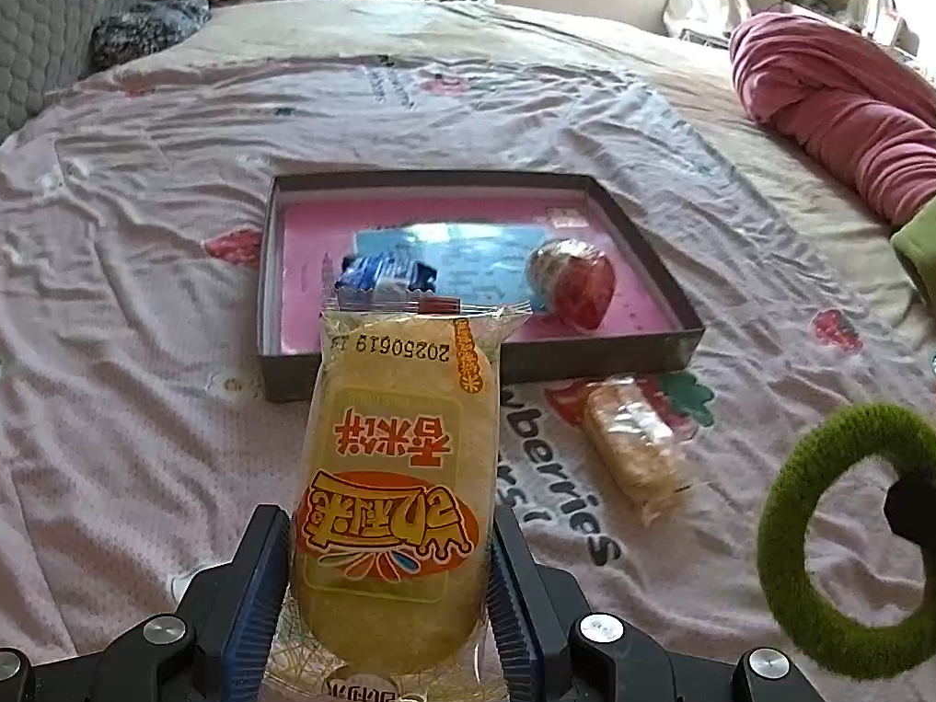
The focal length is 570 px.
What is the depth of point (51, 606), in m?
0.227
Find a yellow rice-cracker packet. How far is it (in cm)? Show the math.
Position in the image: (389, 530)
Opposite edges: (299, 499), (491, 511)
Size in pixels = sqrt((491 - 299)^2 + (511 - 499)^2) = 192 px
Real size: about 3.8 cm
Distance = focal length * real size / size in pixels = 570 * 3.8 / 192 = 11.3 cm
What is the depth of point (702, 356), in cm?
38.4
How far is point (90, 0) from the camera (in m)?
0.923
